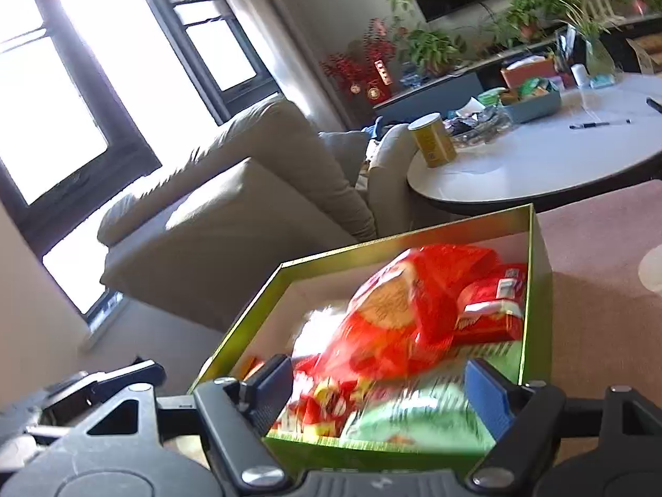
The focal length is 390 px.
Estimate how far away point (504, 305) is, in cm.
27.0
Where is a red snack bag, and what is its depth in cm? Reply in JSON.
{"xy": [490, 305], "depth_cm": 27.4}
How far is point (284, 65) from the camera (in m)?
2.057
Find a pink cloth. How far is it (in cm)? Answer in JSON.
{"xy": [652, 338], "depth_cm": 21.1}
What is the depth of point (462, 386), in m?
0.203
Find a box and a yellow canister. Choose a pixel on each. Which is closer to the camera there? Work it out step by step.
Box: at (302, 286), depth ≈ 42.9 cm
Yellow canister: at (434, 142), depth ≈ 91.0 cm
Compare the depths: 42.9 < 91.0
Answer: box
